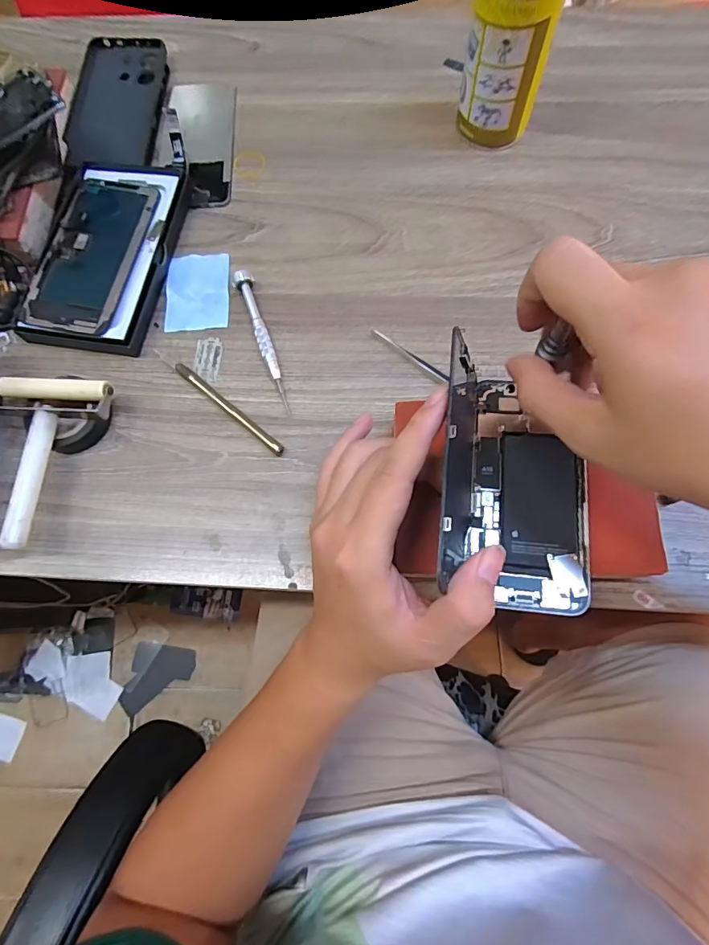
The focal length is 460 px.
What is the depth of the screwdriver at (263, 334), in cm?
36.8
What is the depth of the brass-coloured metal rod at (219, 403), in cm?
35.9
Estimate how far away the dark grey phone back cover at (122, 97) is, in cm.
45.0
